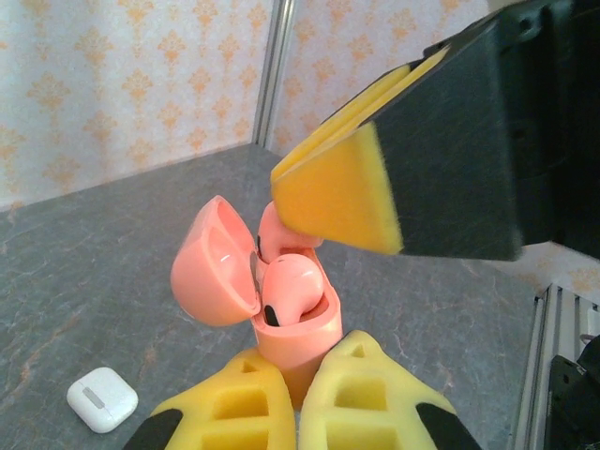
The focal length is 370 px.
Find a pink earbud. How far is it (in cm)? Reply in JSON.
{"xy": [292, 281], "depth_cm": 8.4}
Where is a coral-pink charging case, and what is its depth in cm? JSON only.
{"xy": [213, 288], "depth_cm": 7.3}
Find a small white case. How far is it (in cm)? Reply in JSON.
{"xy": [100, 397], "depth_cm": 33.2}
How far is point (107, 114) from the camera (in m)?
0.615
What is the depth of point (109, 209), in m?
0.593
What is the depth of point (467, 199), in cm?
9.2
